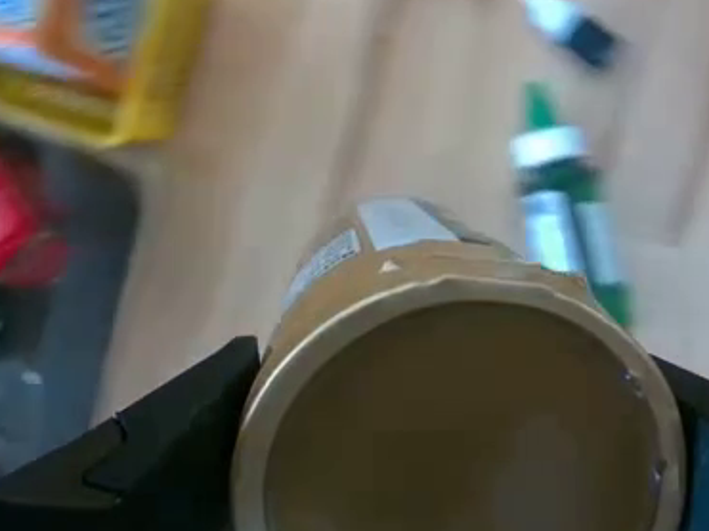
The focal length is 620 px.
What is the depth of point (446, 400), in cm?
7.8
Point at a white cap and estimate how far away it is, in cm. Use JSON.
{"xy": [549, 146], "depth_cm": 27.4}
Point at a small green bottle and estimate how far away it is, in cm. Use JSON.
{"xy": [570, 235], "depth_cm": 26.7}
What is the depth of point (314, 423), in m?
0.08
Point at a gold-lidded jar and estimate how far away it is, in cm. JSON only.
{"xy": [459, 465], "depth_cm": 7.9}
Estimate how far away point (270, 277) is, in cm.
33.6
